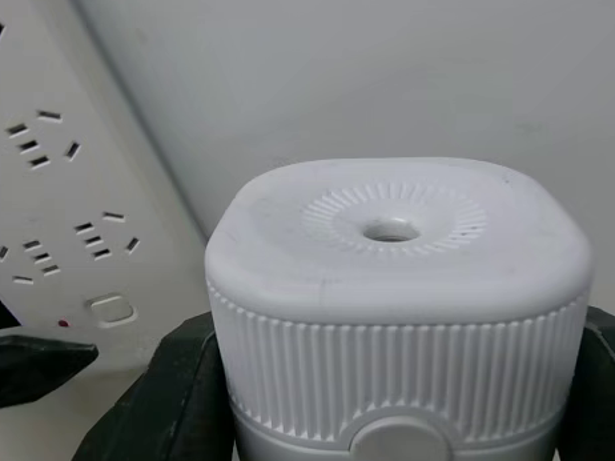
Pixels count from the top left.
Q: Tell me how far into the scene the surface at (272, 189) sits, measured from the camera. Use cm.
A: about 9.7 cm
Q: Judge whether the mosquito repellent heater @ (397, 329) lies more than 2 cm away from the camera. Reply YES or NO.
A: YES
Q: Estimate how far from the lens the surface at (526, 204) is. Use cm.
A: about 8.1 cm
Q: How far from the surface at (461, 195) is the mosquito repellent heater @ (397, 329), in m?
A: about 0.037 m
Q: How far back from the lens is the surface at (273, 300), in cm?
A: about 6.4 cm
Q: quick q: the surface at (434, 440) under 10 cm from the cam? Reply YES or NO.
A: YES
